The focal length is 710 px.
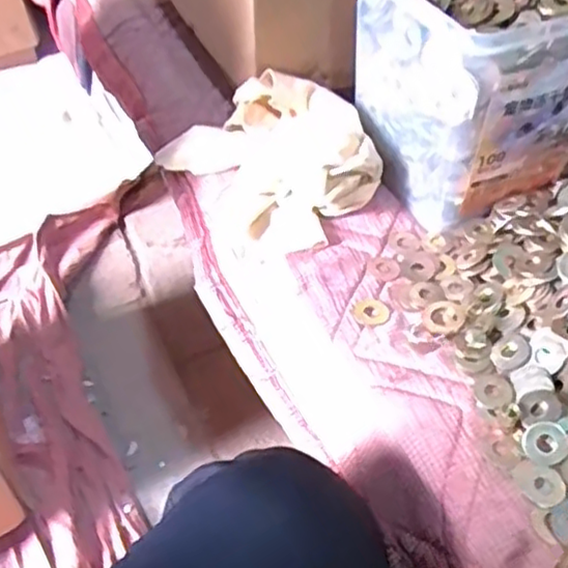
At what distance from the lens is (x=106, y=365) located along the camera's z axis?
1016 millimetres

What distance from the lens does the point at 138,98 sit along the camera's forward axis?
67.9 cm

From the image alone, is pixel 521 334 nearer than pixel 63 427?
Yes

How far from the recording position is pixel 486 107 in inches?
18.13

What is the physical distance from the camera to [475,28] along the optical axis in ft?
1.50

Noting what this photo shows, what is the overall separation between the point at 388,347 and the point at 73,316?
2.293 feet

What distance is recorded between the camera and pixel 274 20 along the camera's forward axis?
536 mm

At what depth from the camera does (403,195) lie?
0.55m

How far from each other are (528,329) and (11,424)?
717 mm

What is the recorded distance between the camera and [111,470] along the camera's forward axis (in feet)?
2.92

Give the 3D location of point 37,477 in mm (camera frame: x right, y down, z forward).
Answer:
(-308, 242, 899)

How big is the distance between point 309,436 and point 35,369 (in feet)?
1.96

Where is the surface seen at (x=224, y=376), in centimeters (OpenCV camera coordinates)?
(-7.9, 12.3, 94.5)

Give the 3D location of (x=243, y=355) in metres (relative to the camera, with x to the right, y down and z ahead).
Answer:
(-0.030, 0.053, 0.527)

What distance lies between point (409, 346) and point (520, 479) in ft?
0.35

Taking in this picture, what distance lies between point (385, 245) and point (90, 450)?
564 millimetres

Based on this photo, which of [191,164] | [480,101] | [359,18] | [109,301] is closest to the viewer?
[480,101]

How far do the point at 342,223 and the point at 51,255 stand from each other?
28.27 inches

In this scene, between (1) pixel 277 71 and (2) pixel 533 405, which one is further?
(1) pixel 277 71

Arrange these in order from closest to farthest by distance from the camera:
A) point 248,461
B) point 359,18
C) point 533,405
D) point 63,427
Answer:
point 248,461
point 533,405
point 359,18
point 63,427

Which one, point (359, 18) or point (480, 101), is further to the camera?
point (359, 18)

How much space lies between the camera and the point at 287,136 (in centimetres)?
56.2

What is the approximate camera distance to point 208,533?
381 millimetres
